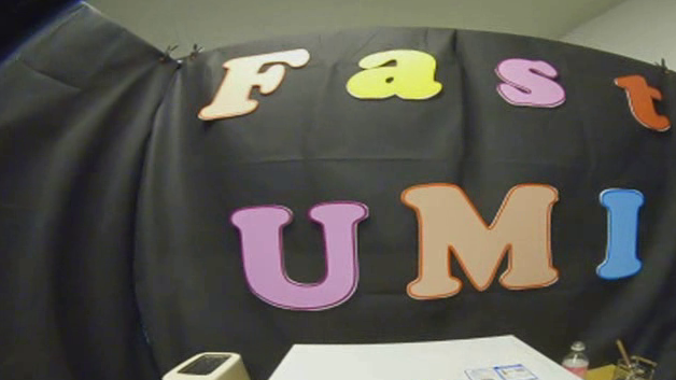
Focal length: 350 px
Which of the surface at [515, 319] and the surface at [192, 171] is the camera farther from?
the surface at [192, 171]

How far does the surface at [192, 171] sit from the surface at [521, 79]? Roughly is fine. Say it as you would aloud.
seventy-one centimetres

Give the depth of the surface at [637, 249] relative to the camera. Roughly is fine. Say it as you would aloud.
fifty-three centimetres

